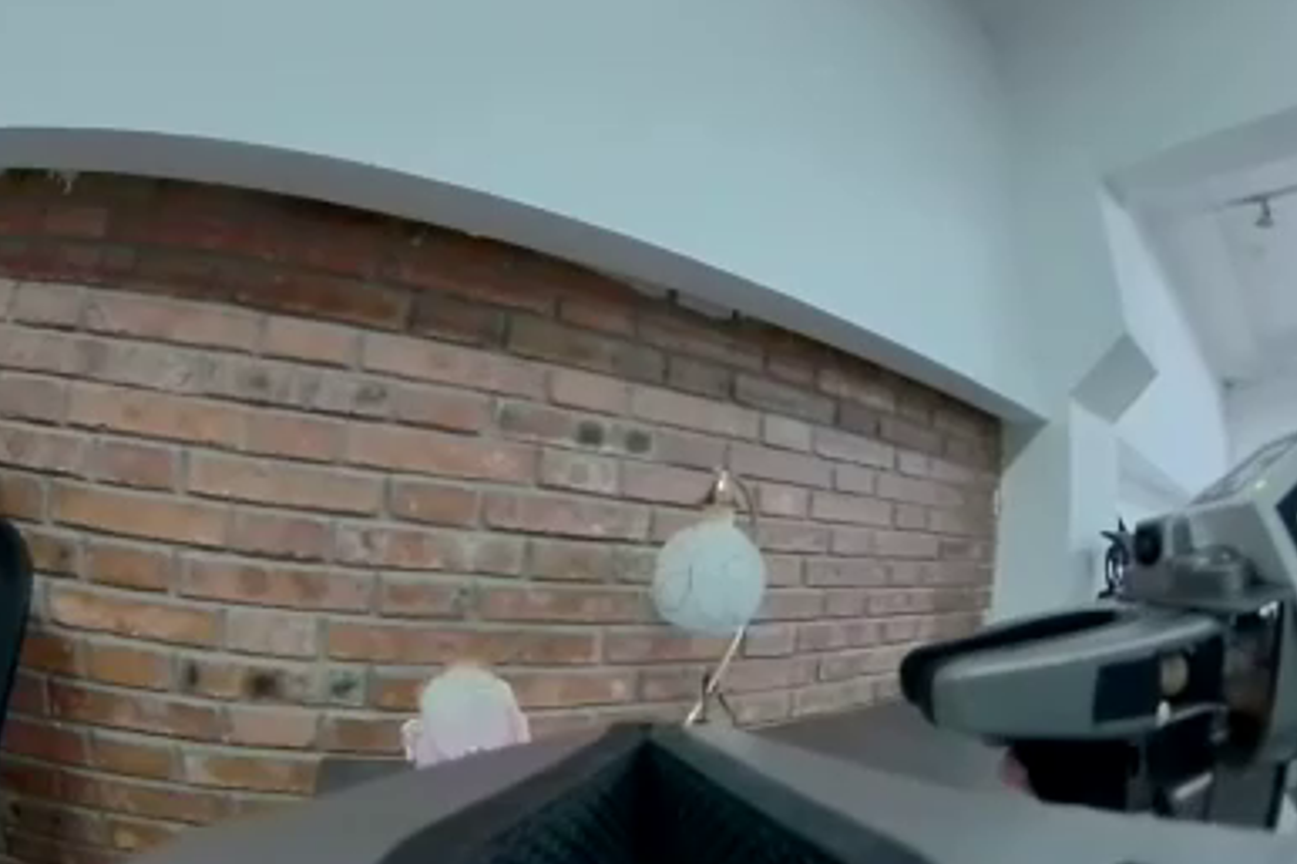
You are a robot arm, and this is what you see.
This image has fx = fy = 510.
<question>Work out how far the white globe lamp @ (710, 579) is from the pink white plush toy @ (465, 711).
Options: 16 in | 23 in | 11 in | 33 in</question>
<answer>11 in</answer>
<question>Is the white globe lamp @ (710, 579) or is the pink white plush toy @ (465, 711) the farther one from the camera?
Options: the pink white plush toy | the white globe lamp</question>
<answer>the white globe lamp</answer>
